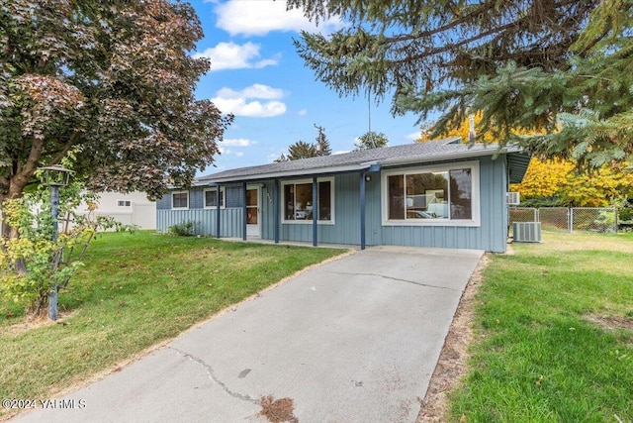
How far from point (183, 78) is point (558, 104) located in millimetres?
6060

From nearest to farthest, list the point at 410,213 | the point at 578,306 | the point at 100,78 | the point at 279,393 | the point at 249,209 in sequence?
the point at 279,393 < the point at 578,306 < the point at 100,78 < the point at 410,213 < the point at 249,209

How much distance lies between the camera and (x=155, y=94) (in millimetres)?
6109

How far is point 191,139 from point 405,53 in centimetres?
466

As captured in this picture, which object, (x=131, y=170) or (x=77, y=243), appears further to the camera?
(x=131, y=170)

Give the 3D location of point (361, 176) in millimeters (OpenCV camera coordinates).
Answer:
(1117, -860, 8203)

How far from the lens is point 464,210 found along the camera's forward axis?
7.95m

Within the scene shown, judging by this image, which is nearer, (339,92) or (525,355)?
(525,355)

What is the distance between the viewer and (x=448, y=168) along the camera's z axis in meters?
8.02

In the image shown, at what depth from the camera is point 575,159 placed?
2.65 meters

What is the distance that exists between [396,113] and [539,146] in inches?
68.2

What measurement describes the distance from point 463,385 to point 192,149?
6353 millimetres

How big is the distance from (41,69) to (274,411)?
6854mm

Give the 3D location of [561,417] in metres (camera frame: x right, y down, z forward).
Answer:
(1.53, 1.28, 2.06)

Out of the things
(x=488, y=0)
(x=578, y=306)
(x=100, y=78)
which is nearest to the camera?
(x=488, y=0)

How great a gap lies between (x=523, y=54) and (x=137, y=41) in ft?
20.5

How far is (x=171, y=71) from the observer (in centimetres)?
627

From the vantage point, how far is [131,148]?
5863mm

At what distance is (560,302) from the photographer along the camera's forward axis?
4172 mm

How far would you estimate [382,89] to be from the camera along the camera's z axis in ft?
14.0

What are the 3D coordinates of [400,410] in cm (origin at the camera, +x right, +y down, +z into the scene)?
(58, 137, 228)

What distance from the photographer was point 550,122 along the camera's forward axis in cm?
338

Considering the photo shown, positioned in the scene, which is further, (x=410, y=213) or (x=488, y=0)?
(x=410, y=213)
